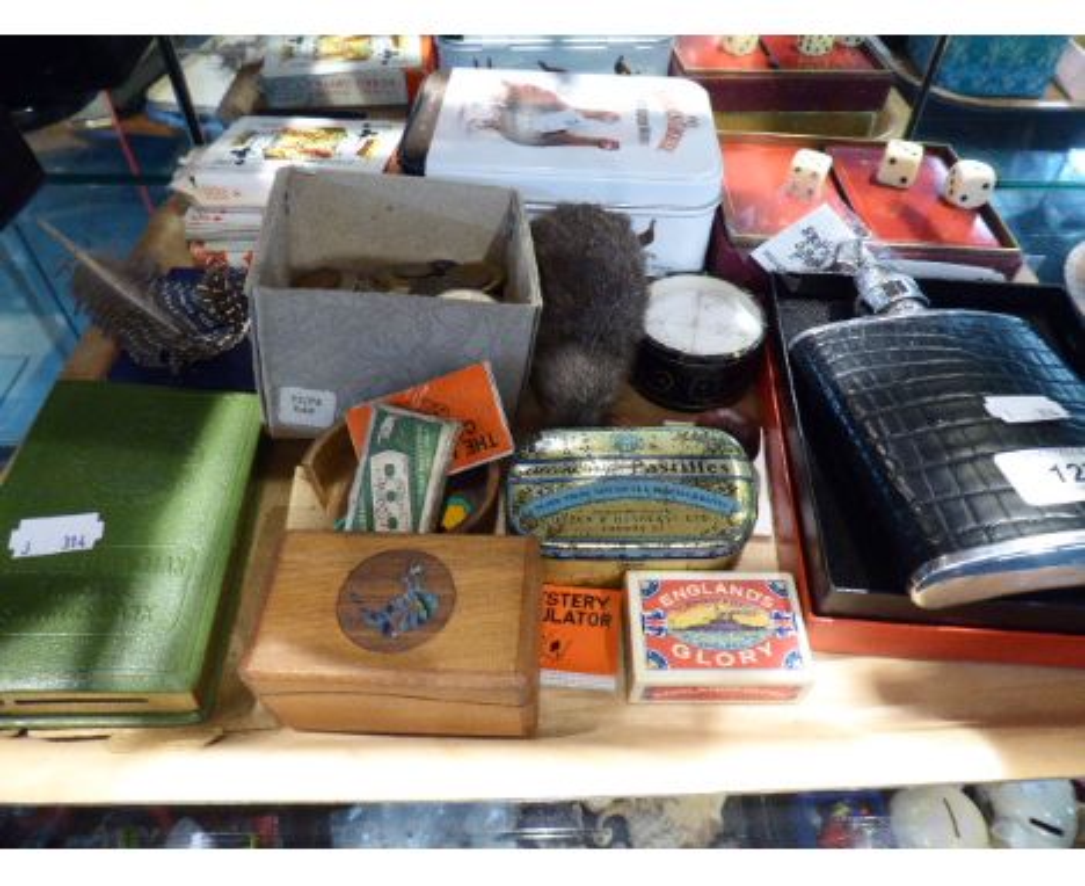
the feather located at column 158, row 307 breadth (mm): 34
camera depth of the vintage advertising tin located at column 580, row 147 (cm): 41.8
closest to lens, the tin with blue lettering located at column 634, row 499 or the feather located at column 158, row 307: tin with blue lettering
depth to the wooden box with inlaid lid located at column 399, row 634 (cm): 29.7
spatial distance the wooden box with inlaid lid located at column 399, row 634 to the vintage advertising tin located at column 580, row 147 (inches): 8.5
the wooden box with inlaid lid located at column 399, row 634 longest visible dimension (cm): 8.1
